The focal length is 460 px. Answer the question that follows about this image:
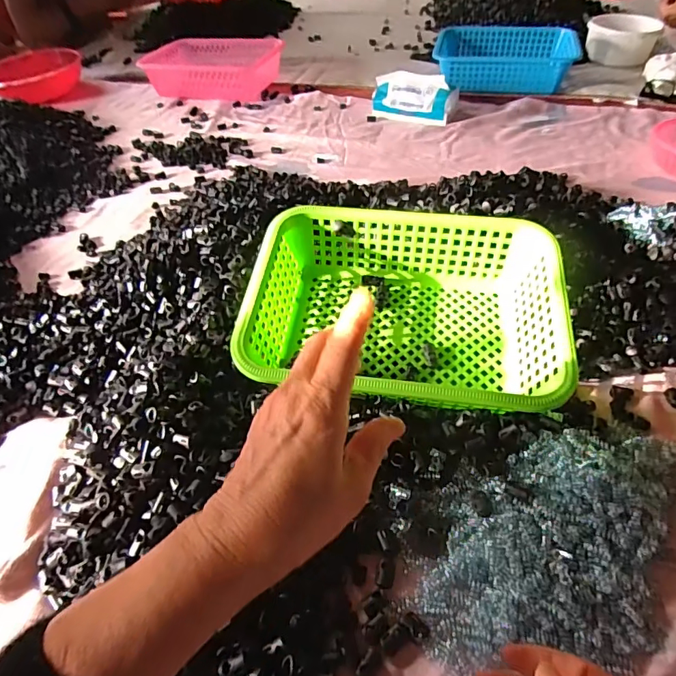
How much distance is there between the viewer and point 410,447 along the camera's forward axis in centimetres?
39.8

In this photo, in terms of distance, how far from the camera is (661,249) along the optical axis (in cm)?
58.4

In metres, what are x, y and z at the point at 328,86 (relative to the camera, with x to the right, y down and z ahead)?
(-0.024, -0.610, 1.117)

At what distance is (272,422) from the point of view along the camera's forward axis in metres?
0.244

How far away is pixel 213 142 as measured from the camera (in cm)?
92.3

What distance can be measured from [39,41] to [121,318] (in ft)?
5.006

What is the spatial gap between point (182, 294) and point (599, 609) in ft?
1.607

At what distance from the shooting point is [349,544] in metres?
0.373

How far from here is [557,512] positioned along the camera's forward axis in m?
0.368

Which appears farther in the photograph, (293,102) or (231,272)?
(293,102)

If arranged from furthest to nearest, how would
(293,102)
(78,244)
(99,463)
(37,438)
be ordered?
(293,102) > (78,244) > (37,438) > (99,463)

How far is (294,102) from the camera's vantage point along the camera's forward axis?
1034 millimetres

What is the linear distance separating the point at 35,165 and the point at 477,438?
86.8cm

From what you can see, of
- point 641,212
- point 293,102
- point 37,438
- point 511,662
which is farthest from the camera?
point 293,102

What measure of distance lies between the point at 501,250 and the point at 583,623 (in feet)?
1.139

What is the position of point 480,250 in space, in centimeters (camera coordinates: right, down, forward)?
(15.7, -9.7, 50.8)

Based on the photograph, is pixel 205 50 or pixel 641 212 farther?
pixel 205 50

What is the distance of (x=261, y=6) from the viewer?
150.7cm

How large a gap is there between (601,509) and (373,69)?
114.0cm

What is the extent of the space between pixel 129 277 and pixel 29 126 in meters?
0.589

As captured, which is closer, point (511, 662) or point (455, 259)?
point (511, 662)

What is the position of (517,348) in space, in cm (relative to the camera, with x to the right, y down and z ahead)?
(18.5, 1.1, 47.4)

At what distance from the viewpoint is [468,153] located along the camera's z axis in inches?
33.22
